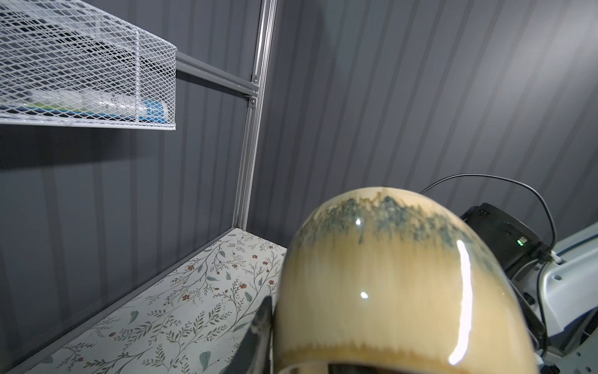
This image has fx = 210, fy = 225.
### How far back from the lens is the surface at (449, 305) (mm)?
53 mm.

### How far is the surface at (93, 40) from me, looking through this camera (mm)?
233 mm.

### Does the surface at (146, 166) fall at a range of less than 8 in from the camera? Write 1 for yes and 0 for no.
0

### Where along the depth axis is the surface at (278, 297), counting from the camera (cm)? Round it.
8 cm.

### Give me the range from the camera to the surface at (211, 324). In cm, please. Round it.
42 cm.

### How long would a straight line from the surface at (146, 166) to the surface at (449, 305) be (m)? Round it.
0.51 m.

